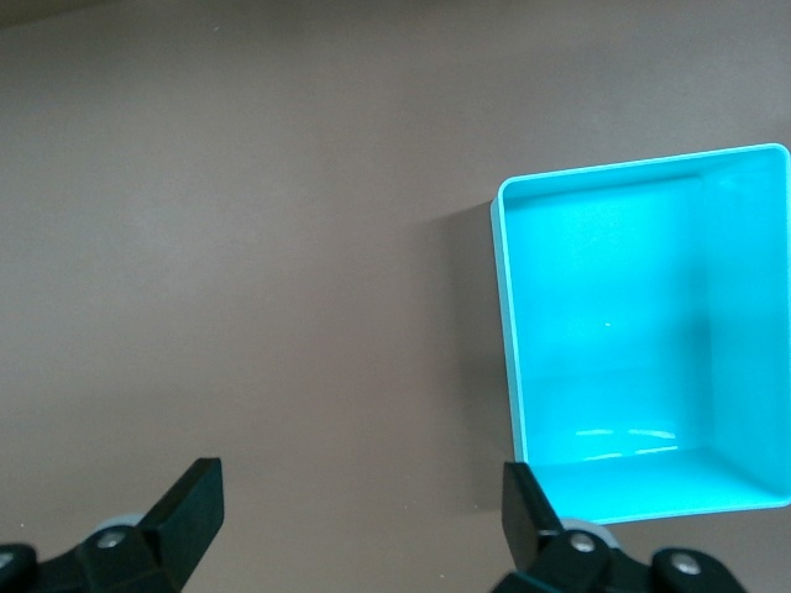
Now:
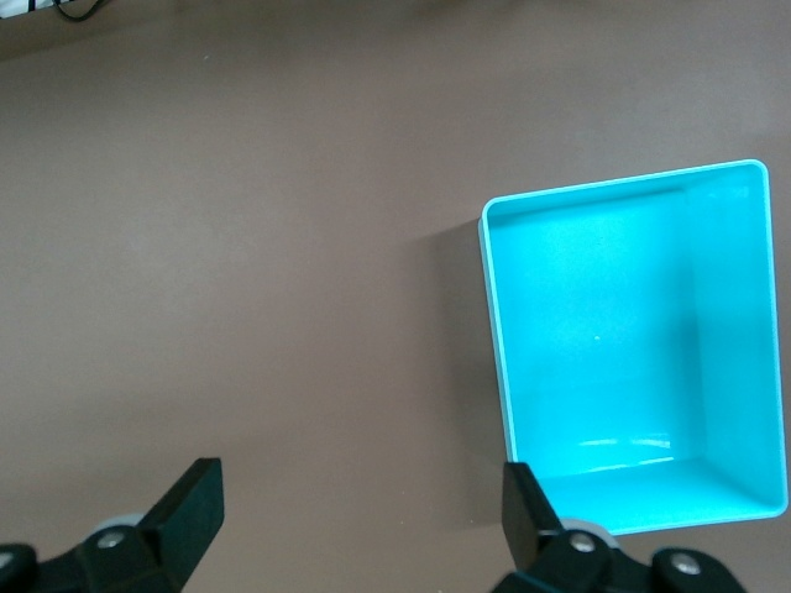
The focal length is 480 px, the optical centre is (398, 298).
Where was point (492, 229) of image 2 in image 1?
[507, 211]
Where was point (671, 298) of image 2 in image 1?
[684, 286]
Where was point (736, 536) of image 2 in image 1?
[739, 526]
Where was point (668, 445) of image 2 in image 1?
[673, 435]
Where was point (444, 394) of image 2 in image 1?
[451, 379]
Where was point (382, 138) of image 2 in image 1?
[395, 117]
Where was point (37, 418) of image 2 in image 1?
[40, 394]
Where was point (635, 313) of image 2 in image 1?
[647, 301]
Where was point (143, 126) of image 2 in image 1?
[150, 99]
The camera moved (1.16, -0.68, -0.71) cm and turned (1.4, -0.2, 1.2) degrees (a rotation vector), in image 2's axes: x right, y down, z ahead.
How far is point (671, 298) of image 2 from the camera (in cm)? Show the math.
In image 1: (684, 286)
Lens distortion: small
Corrected for the turn = (684, 286) rotated by (-1.4, 0.2, -1.2) degrees = (686, 292)
Parallax in x = 686 − 671 = 15 px
Pixels from centre = 686 − 398 = 288 px
Depth = (focal length × move right − pixels from centre × move ahead) ÷ parallax = (480 × 1.16 − 288 × (-0.71)) ÷ 15 = (556.8 − (-204.48)) ÷ 15 = 761.28 ÷ 15 = 50.8 cm
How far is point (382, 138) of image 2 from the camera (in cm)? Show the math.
In image 1: (395, 117)
Lens distortion: small
Corrected for the turn = (395, 117) rotated by (-1.4, 0.2, -1.2) degrees = (393, 130)
Parallax in x = 393 − 382 = 11 px
Pixels from centre = 393 − 398 = -5 px
Depth = (focal length × move right − pixels from centre × move ahead) ÷ parallax = (480 × 1.16 − (-5) × (-0.71)) ÷ 11 = (556.8 − 3.55) ÷ 11 = 553.25 ÷ 11 = 50.3 cm
